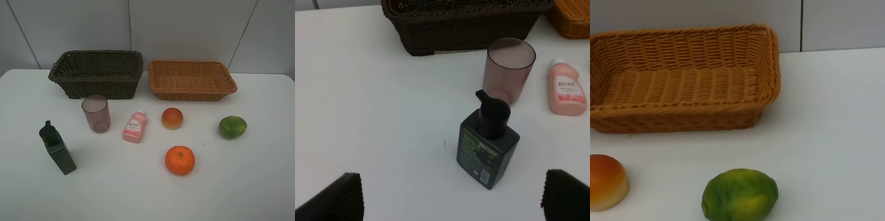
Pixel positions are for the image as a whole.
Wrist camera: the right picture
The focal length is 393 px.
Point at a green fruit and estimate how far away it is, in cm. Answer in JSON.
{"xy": [740, 199], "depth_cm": 39.8}
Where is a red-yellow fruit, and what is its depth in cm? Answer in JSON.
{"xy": [597, 182], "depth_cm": 43.8}
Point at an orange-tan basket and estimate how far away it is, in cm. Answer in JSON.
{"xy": [668, 82], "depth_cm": 62.5}
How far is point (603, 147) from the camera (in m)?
0.542
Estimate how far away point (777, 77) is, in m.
0.521
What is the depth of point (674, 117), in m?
0.510
